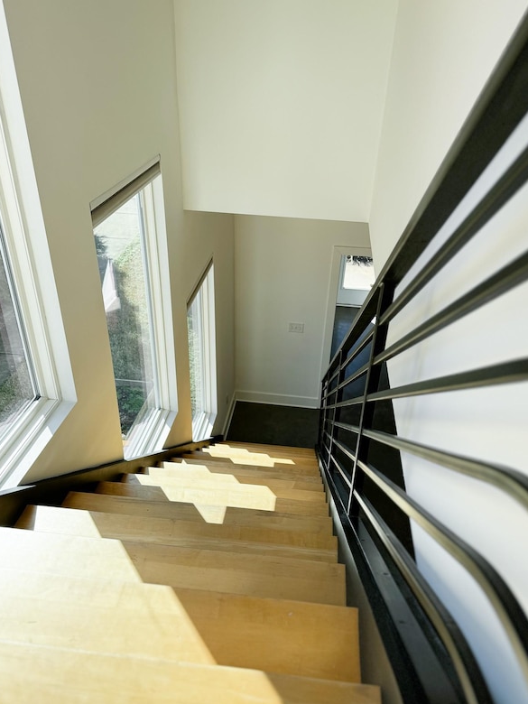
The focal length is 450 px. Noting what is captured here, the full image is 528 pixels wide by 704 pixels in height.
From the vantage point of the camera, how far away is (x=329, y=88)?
2.80 metres

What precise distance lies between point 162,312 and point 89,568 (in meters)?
1.88

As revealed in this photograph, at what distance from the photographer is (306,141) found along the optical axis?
2.96m

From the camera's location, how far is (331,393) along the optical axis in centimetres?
255

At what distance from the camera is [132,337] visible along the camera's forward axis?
2604 millimetres

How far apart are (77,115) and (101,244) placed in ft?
1.97

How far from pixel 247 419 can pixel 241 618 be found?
4.89 m

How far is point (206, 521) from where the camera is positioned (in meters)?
1.77

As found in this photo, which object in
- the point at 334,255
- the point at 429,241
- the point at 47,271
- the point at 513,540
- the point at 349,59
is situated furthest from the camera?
the point at 334,255

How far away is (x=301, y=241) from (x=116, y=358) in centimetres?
325

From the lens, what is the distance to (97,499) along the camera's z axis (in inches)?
74.4

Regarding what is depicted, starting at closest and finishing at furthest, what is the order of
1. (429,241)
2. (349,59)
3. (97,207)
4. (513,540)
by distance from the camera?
(513,540)
(429,241)
(97,207)
(349,59)

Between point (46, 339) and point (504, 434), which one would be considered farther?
point (46, 339)

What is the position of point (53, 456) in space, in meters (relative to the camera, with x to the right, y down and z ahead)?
(-0.78, 0.39, 1.68)

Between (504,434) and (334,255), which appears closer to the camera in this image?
(504,434)

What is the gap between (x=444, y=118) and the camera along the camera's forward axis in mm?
1497

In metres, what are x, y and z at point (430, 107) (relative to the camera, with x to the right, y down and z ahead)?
(0.62, -0.92, 1.69)

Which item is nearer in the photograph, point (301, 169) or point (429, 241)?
point (429, 241)

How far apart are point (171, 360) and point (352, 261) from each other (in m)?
5.37

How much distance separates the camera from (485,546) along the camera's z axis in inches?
29.6

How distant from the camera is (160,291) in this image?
9.30ft

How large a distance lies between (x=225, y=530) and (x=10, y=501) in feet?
2.39

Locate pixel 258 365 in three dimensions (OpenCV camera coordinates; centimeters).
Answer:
(-7, 17, 590)
